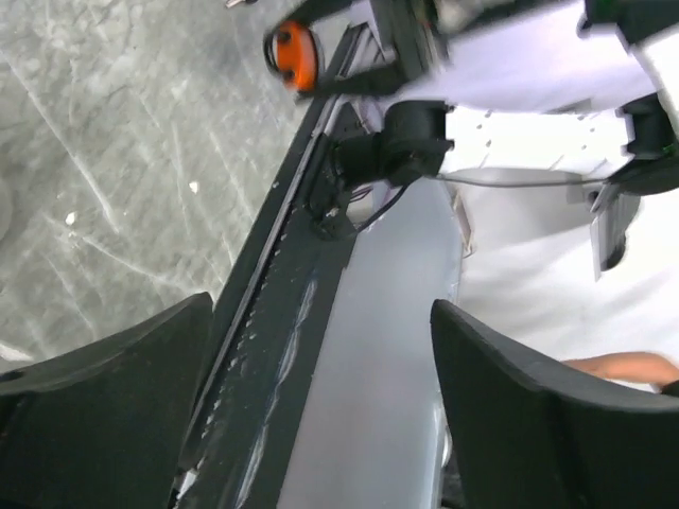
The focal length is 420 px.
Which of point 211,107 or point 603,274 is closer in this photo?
point 211,107

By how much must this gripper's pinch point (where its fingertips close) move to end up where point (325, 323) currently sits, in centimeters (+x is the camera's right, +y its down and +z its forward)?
(-0.9, 6.1, 34.2)

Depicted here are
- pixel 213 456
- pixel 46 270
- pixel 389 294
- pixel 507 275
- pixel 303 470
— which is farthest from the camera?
pixel 507 275

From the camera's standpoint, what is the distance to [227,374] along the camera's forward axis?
36.5cm

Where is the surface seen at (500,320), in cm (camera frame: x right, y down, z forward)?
(59.8, 23.5, 152.8)

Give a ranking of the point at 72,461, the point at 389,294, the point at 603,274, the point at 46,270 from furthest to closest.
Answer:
the point at 603,274 > the point at 389,294 > the point at 46,270 > the point at 72,461

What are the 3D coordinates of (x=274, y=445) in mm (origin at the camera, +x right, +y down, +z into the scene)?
(-62, 182, 399)

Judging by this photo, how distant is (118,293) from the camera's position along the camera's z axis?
291 mm

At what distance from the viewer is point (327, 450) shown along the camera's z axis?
47.4 cm

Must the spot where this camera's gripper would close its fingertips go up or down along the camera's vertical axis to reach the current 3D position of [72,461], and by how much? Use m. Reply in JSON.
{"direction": "down", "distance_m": 0.019}

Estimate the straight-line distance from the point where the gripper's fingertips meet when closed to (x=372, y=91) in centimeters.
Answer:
20.1

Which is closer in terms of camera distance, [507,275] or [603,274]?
[603,274]

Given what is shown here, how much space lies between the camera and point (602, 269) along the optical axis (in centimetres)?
89.8

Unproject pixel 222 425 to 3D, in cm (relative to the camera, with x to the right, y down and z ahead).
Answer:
(-9.9, 14.4, 35.4)

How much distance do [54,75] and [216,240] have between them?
0.17 meters

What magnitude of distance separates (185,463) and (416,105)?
41.3cm

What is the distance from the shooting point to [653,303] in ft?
4.17

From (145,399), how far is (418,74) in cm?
22.8

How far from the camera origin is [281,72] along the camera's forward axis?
305mm

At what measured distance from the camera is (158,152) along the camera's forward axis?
32.9 cm

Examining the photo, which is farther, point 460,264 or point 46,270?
point 460,264

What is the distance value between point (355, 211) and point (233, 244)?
229 mm

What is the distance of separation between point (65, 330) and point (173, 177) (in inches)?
5.57

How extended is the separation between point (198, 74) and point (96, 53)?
94 mm

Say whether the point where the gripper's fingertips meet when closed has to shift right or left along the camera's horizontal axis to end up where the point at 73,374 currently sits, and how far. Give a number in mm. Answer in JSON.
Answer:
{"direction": "left", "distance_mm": 44}

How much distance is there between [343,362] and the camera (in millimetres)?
519

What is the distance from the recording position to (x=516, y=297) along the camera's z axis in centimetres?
139.2
